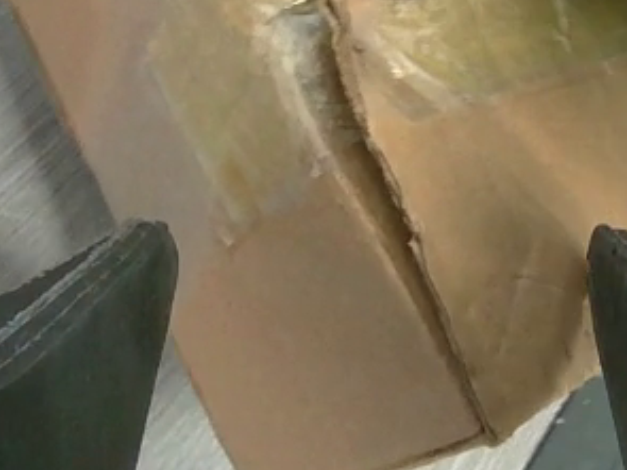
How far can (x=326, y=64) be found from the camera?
0.146m

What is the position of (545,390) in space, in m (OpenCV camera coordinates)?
(0.039, 0.026, 0.142)

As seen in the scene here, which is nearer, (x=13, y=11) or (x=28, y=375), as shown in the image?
(x=28, y=375)

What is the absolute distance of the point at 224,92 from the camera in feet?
0.524

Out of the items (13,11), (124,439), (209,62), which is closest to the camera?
(124,439)

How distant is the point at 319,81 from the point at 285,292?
0.144 ft

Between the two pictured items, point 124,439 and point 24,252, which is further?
point 24,252

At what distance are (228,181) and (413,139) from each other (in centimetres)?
4.2

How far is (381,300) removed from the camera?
0.472ft

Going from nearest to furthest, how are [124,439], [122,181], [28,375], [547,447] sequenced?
[28,375] < [124,439] < [122,181] < [547,447]

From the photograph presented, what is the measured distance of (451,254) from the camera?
14.1 cm

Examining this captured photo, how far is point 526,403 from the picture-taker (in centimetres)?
14.0

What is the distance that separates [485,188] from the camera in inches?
5.80

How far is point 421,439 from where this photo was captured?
0.151 meters

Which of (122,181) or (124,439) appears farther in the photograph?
(122,181)

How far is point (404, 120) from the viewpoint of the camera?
14.8 centimetres

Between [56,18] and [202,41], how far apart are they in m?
0.078

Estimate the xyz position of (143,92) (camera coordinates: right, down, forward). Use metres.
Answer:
(-0.038, -0.032, 0.190)

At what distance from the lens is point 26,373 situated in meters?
0.093

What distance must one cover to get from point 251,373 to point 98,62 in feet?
0.273

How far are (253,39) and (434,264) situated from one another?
50 mm

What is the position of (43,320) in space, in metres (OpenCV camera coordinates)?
(-0.031, 0.010, 0.102)

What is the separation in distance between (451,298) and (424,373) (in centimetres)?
1.4
